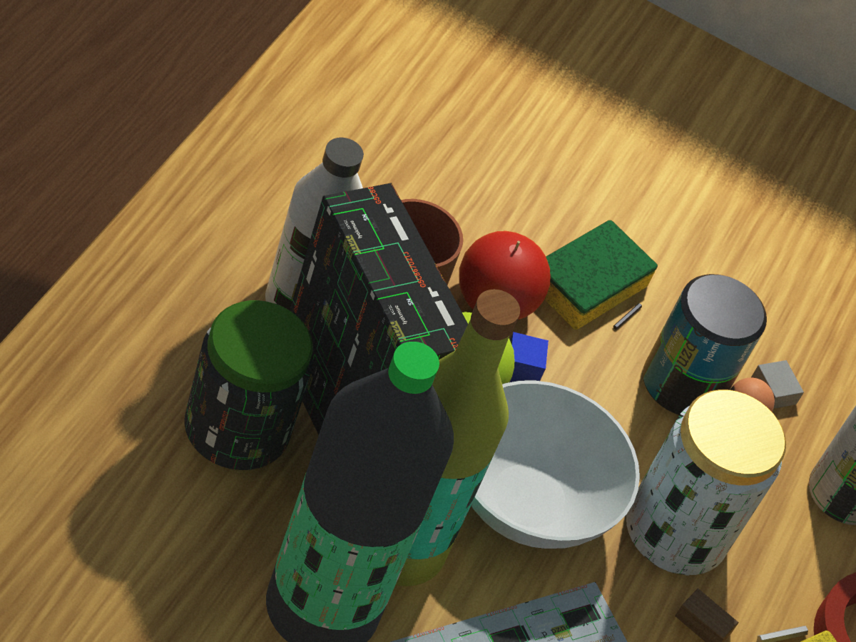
Of the two, the block near (780, 382) and the bottle near (362, 502), the one nearest the camera is the bottle.
The spot at pixel (439, 262) is at a depth of 1.77 metres.
Relative to the camera, the spot at pixel (480, 225) sits at a depth of 1.84 metres.
From the viewpoint of this photo, the spot at pixel (469, 299) is 1.74 metres away.
The camera is separated from the spot at pixel (312, 162) by 1.83 metres.
The distance from the camera to the spot at pixel (558, 635) is 1.59 metres.
